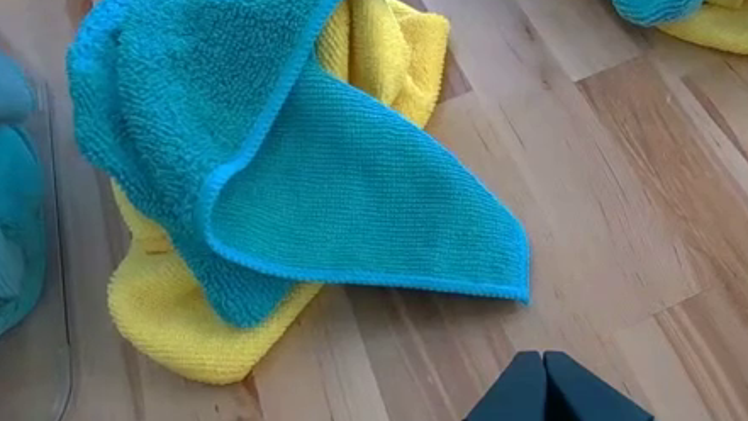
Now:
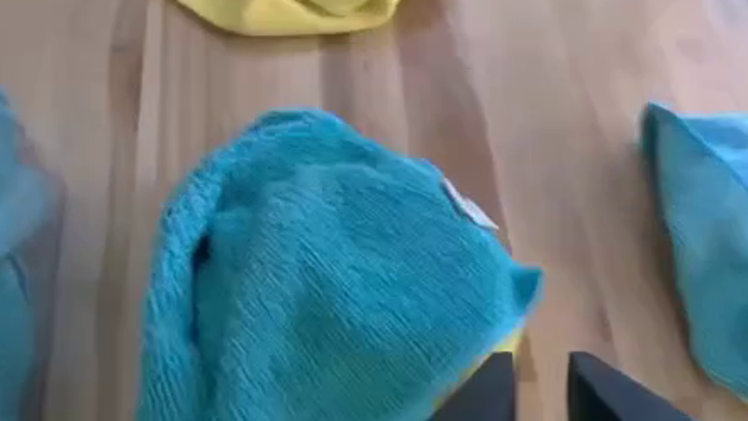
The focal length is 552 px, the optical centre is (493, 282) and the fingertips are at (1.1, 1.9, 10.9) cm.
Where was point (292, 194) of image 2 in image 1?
out of view
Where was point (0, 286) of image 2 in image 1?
[1, 136]
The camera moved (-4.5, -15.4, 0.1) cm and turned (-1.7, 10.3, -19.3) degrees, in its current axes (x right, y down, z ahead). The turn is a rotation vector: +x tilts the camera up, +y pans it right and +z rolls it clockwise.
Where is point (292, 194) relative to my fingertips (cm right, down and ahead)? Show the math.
Match in image 1: out of view, so can't triangulate
Depth ~ 20.6 cm
Right of the camera = (x - centre x) * depth / focal length = (292 - 493) * 20.6 / 552 = -7.5 cm
Down from the camera = (y - centre y) * depth / focal length = (194 - 282) * 20.6 / 552 = -3.3 cm
From the fingertips = (right, down, depth) - fingertips = (-7.5, -3.3, 20.6) - (1.1, 1.9, 10.9) = (-8.6, -5.2, 9.7) cm
Would the fingertips close on that exact spot? no
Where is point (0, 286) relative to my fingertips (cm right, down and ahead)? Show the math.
Match in image 1: (1, 136)
Lens distortion: small
Without the rotation = (1, 136) rotated by (1.7, -10.3, 19.3) degrees = (-117, -120)
Parallax in y = -120 - 286 = -406 px
Pixels from centre = -120 - 282 = -402 px
Depth = (focal length * move down - pixels from centre * move ahead) / parallax = (552 * (-15.4) - (-402) * 0.1) / (-406) = (-8500.8 - (-40.2)) / (-406) = -8460.6 / (-406) = 20.8 cm
Right of the camera ~ -18.8 cm
Down from the camera ~ 0.1 cm
From the fingertips = (right, down, depth) - fingertips = (-18.8, 0.1, 20.8) - (1.1, 1.9, 10.9) = (-19.9, -1.8, 9.9) cm
Would the fingertips close on that exact spot? no
